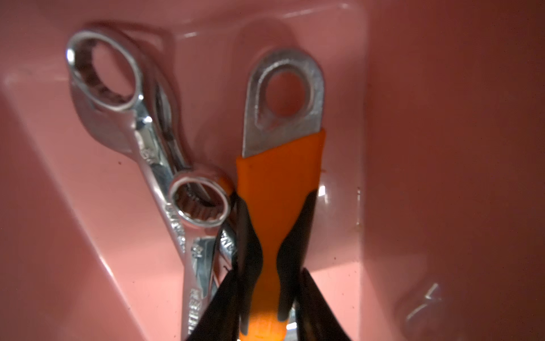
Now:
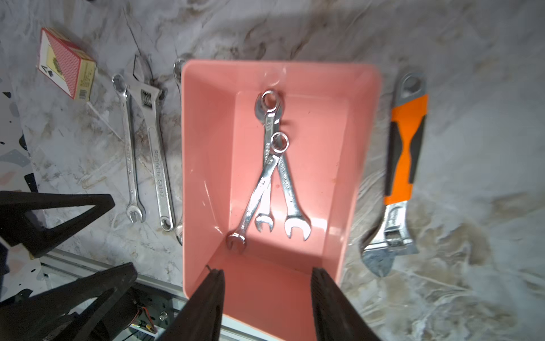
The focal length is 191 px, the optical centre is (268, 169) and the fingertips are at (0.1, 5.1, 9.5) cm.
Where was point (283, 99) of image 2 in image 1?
[161, 60]
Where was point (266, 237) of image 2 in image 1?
out of view
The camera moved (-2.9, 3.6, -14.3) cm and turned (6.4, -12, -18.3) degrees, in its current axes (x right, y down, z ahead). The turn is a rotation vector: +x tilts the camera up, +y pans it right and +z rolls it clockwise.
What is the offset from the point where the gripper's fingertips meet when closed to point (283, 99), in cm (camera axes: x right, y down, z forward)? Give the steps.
Match in image 1: (161, 60)
Lens distortion: small
Without the rotation = (161, 60) rotated by (-6.4, 12, 18.3) degrees = (243, 74)
Disparity in x = 243 - 283 = -40 px
Pixels from centre = 243 - 268 = -25 px
Depth = (focal length * move right - pixels from centre * move ahead) / disparity = (191 * (-2.9) - (-25) * (-14.3)) / (-40) = (-553.9 - 357.5) / (-40) = -911.4 / (-40) = 22.8 cm
Right of the camera ≈ 1.8 cm
Down from the camera ≈ -7.8 cm
Offset = (right, down, depth) - fingertips = (1.8, -7.8, 22.8) - (0.1, 5.1, 9.5) = (1.7, -12.9, 13.3) cm
Between the fingers? no
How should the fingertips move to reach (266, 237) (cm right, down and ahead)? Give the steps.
Match in image 1: out of view, so can't triangulate
Estimated depth ≈ 25.9 cm
Right of the camera ≈ -0.2 cm
Down from the camera ≈ 8.5 cm
Offset = (right, down, depth) - fingertips = (-0.2, 8.5, 25.9) - (0.1, 5.1, 9.5) = (-0.3, 3.4, 16.4) cm
Between the fingers? no
